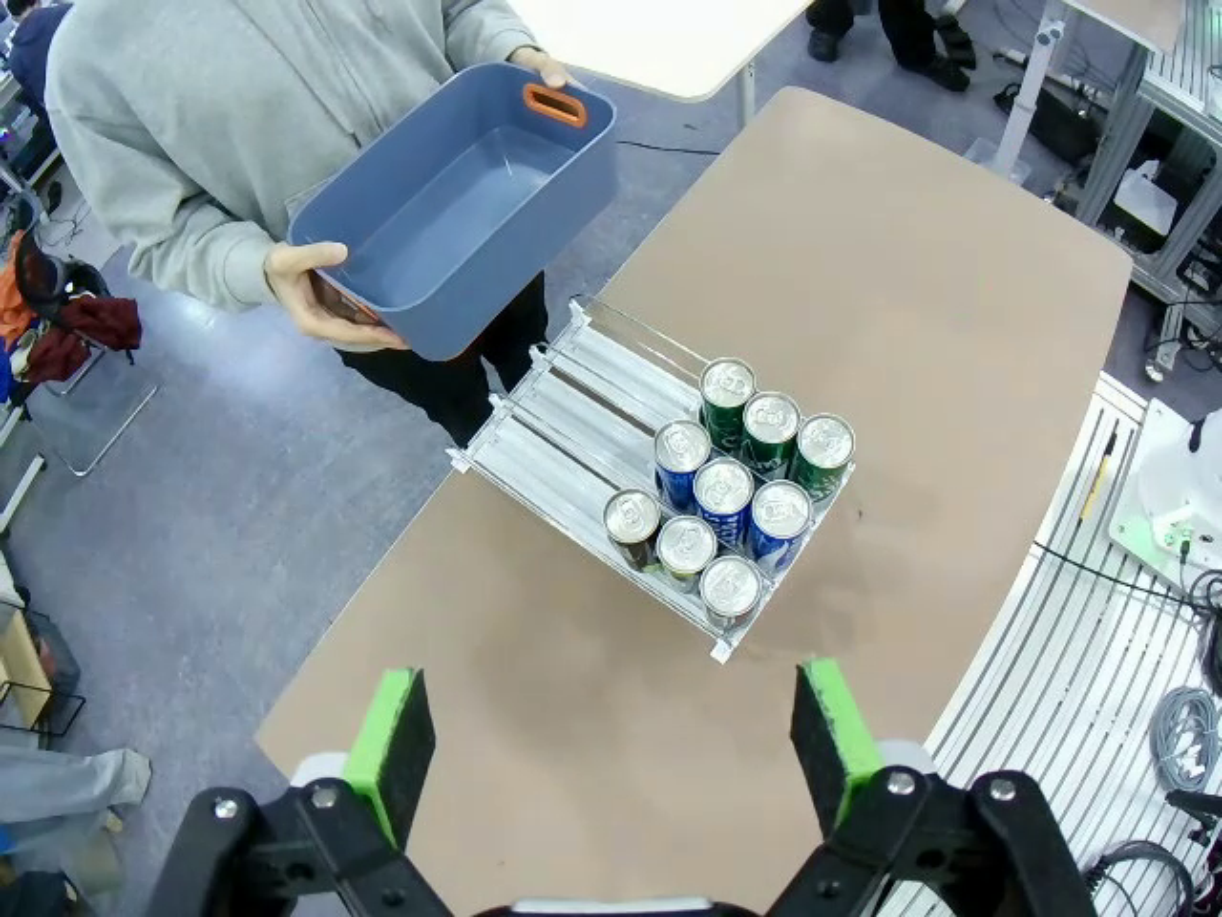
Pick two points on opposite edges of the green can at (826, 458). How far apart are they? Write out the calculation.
Physical size ≈ 4.7 cm
Endpoints: (799, 445), (847, 469)
Apparent size = √((847 − 799)² + (469 − 445)²) = 54 px
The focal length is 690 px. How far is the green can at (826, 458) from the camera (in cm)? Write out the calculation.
Distance = focal length × physical size ÷ apparent size = 690 × 4.7 ÷ 54 = 60.1 cm
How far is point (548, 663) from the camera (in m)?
0.691
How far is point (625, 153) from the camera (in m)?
2.137
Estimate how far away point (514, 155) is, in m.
0.677
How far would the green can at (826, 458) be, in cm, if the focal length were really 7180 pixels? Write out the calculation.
Distance = focal length × physical size ÷ apparent size = 7180 × 4.7 ÷ 54 = 624.9 cm
